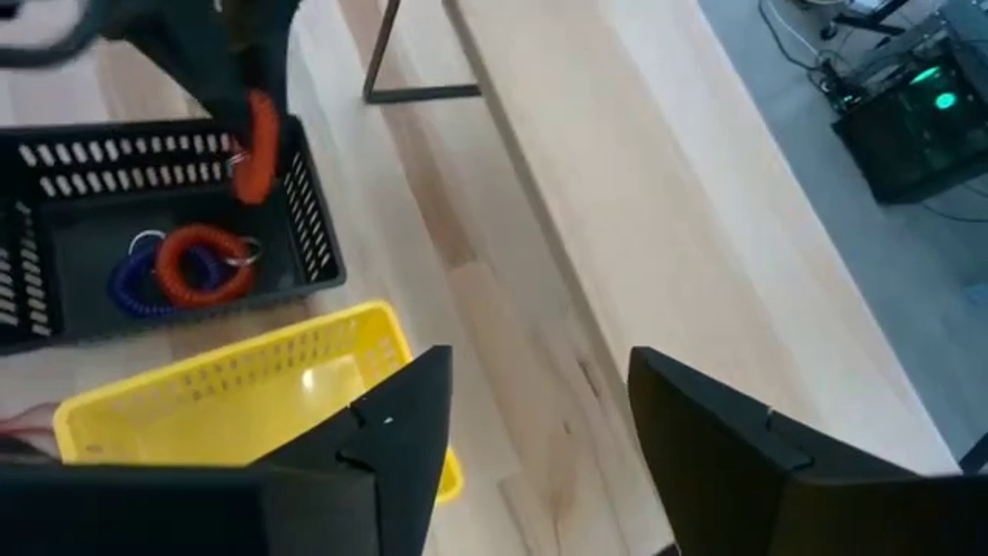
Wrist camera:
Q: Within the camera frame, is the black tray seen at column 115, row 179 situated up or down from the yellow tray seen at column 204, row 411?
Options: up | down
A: up
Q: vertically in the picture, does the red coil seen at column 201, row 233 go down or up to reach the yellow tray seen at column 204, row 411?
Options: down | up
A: down
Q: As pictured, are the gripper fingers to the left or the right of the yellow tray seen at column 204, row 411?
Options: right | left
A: right
